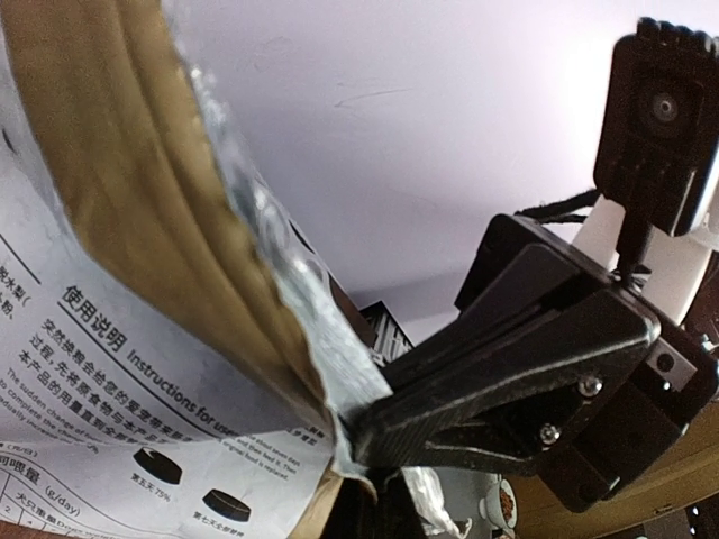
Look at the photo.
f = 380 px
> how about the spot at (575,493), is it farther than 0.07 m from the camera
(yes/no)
Yes.
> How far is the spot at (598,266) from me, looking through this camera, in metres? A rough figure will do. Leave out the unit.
0.11
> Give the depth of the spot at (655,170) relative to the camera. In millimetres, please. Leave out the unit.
75
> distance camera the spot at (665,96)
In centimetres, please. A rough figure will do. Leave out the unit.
7
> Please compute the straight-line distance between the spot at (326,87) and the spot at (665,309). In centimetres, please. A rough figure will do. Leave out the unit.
54
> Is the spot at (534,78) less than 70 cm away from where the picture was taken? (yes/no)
Yes.
